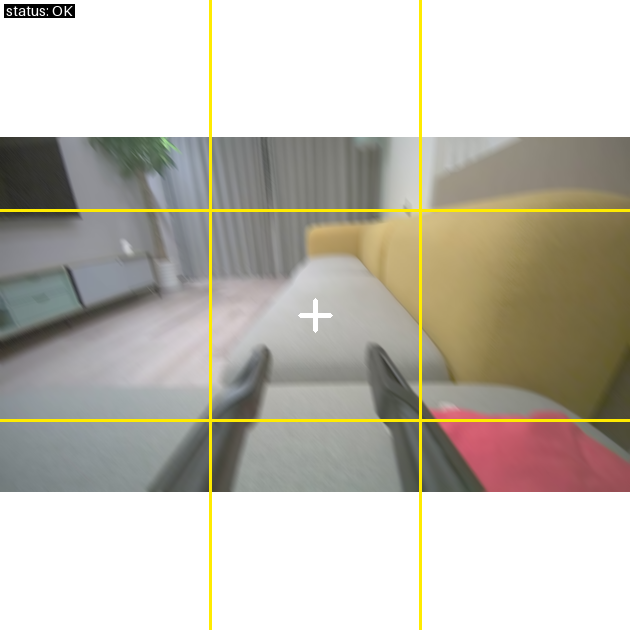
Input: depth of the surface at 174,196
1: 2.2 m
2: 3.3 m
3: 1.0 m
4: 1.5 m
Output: 2
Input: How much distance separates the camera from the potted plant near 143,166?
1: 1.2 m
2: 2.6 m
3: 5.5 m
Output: 2
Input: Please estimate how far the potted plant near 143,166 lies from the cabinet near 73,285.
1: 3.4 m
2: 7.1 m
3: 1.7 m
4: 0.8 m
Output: 3
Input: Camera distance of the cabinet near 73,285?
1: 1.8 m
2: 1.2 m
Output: 1
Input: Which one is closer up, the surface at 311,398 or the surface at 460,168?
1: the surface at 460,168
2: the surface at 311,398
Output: 2
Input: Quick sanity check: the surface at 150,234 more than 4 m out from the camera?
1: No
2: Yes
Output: 1
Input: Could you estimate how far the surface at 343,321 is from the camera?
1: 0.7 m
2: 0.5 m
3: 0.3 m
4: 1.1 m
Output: 1
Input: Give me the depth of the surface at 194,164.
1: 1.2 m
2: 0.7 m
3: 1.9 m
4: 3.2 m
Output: 4
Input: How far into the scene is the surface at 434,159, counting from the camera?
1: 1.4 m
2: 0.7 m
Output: 1
